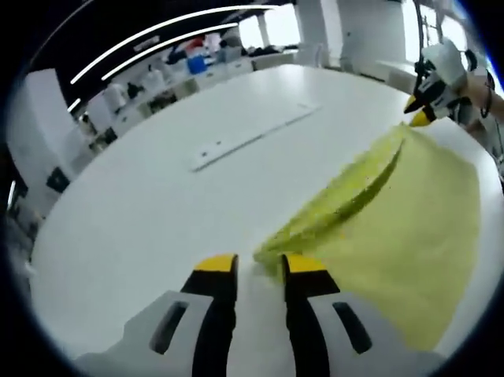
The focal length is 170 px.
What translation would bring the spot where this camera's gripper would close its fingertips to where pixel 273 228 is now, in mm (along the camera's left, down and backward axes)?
(-17, -9, -33)

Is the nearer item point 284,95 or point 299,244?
point 299,244

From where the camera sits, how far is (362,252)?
0.379 ft

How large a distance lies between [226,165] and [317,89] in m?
0.378

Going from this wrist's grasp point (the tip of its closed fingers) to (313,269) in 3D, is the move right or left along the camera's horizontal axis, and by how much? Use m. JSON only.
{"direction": "right", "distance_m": 0.035}

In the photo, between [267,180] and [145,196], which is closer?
[267,180]

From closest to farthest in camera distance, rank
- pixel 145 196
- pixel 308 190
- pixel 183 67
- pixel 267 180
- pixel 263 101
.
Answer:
pixel 308 190, pixel 267 180, pixel 145 196, pixel 263 101, pixel 183 67

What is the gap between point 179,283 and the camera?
130mm

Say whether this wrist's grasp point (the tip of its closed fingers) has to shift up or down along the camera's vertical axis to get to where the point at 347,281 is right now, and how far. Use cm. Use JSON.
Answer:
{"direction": "down", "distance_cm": 2.6}

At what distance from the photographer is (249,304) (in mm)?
112

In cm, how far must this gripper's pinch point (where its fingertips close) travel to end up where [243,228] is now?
4.2

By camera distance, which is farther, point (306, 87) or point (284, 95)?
point (306, 87)

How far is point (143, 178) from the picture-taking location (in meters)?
0.267

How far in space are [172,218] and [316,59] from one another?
8.426 feet

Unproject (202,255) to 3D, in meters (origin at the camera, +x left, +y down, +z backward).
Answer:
(0.055, 0.070, -0.149)

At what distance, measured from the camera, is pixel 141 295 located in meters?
0.120

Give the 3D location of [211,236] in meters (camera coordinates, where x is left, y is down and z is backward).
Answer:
(0.049, 0.053, -0.163)

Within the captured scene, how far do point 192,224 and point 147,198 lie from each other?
0.372ft

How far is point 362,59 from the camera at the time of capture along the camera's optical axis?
2.671m

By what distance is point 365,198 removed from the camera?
0.152 meters

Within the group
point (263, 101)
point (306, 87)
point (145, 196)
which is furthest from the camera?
point (306, 87)

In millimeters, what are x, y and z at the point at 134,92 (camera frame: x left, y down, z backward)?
(3713, -2788, -3380)

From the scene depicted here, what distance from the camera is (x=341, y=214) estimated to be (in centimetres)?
14.7

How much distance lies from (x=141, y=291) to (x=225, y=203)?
5.80 inches

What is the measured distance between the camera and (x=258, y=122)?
310 mm

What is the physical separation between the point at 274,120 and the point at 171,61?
586.4cm

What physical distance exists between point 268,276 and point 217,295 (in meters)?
0.070
